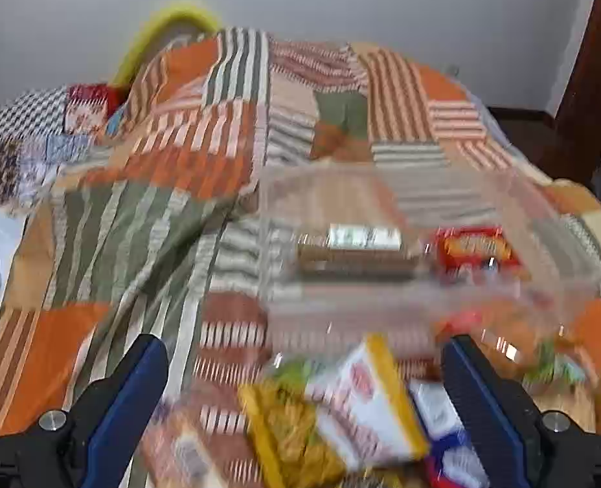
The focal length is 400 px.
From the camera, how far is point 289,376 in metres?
0.229

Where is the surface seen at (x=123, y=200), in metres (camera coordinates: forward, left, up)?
(0.335, 0.161, 0.038)

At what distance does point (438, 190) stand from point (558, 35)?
219.3 cm

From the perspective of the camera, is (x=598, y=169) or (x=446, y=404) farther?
(x=598, y=169)

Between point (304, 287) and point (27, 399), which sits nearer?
point (27, 399)

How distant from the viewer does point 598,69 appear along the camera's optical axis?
1596mm

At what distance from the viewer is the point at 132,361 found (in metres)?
0.091

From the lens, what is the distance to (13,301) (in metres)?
0.329

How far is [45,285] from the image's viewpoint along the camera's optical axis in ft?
1.091

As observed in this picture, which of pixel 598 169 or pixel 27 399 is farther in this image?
pixel 598 169

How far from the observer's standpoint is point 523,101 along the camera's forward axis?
2.015 meters

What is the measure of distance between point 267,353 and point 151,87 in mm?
639

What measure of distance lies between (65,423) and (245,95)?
560 millimetres

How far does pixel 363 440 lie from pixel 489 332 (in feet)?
0.286

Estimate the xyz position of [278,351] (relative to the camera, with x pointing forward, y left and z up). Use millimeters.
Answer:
(254, 14, -70)

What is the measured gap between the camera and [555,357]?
0.595 feet

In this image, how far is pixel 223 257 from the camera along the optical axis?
13.16 inches

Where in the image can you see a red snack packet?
(476,248)

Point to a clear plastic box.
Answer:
(512, 215)
